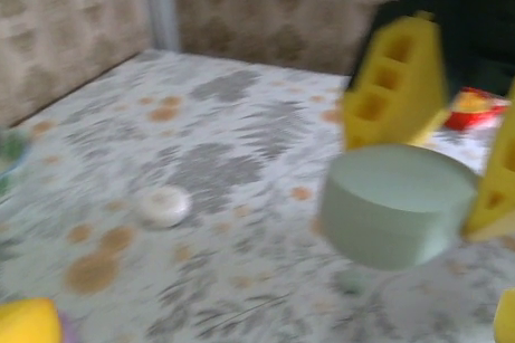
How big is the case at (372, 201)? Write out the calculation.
Physical span ≈ 4.3 cm
Edge pixels: (322, 189), (462, 224)
Span in the image = √((462 - 322)² + (224 - 189)²) = 144 px
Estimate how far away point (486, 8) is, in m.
0.158
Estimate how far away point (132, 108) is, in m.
0.625
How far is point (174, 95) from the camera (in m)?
0.658
